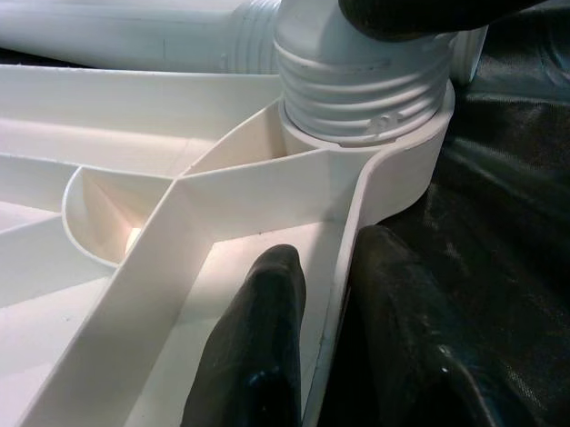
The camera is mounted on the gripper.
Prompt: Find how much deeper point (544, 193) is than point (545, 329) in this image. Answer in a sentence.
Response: The difference in camera distance, point (544, 193) minus point (545, 329), is 29 mm.

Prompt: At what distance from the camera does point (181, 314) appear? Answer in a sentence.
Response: The distance from the camera to point (181, 314) comes out to 122 mm.

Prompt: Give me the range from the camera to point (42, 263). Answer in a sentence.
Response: The picture puts point (42, 263) at a depth of 134 mm.

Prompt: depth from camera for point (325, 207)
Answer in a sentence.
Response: Judging by eye, point (325, 207) is 125 mm from the camera.

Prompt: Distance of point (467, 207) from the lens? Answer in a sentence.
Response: Seen from the camera, point (467, 207) lies at a depth of 124 mm.

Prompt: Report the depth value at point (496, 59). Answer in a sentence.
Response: Measured from the camera, point (496, 59) is 162 mm away.

